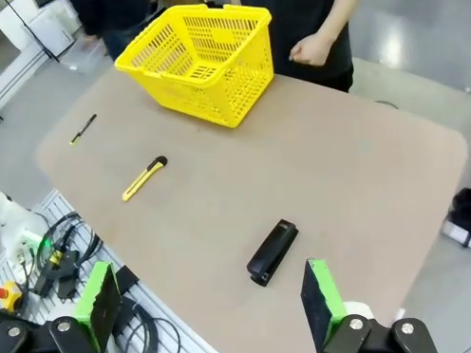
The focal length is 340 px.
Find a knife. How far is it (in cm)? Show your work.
Pixel: (144, 178)
Opposite edges: (122, 199), (165, 157)
Span in the image = √((165 − 122)² + (199 − 157)²) = 60 px
True span ≈ 14.6 cm
Depth = focal length × true span / span in the image = 340 × 14.6 / 60 = 82.7 cm
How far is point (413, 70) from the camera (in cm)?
183.7
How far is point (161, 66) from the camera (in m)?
0.940
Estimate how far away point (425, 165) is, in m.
0.561
